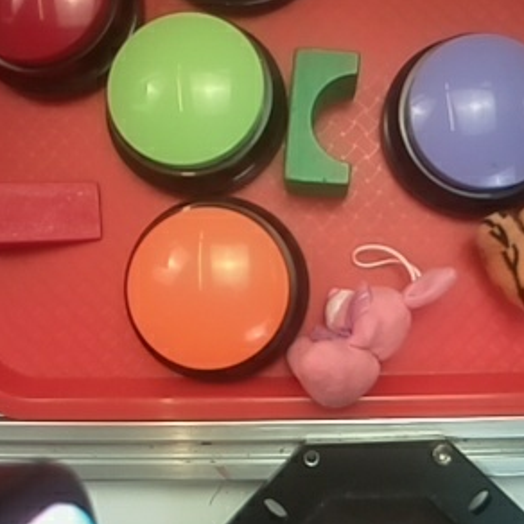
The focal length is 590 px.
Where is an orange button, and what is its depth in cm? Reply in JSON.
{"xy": [209, 286], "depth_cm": 25.7}
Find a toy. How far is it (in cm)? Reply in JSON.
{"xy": [352, 340], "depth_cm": 24.9}
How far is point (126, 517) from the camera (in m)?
0.282
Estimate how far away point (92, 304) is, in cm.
28.7
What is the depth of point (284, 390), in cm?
27.7
